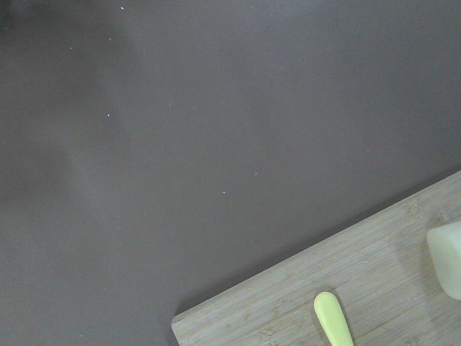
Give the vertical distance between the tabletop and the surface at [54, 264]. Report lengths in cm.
Approximately 0.0 centimetres.

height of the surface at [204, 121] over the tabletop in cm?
Approximately 0.0 centimetres.

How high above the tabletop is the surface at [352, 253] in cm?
Approximately 1.8 centimetres.

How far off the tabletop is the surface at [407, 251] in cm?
Approximately 1.8 centimetres.

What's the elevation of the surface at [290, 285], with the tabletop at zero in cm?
Approximately 1.8 centimetres.

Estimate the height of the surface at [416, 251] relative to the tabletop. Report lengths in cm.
Approximately 1.8 centimetres.

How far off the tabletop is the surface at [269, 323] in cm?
Approximately 1.8 centimetres.

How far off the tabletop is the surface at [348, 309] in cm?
Approximately 1.9 centimetres.

